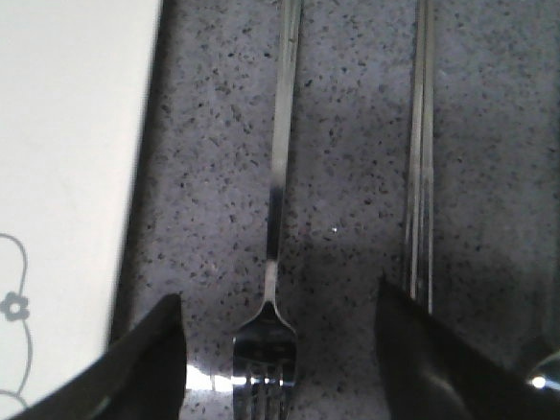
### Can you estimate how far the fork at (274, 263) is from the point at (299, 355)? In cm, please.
Straight line: 3.7 cm.

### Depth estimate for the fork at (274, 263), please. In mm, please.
The fork at (274, 263) sits about 190 mm away.

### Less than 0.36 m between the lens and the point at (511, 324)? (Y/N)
Y

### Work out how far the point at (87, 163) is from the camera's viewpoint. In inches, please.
Roughly 7.6 in.

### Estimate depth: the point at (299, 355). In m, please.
About 0.189 m.

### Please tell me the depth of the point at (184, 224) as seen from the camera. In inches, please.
About 7.6 in.

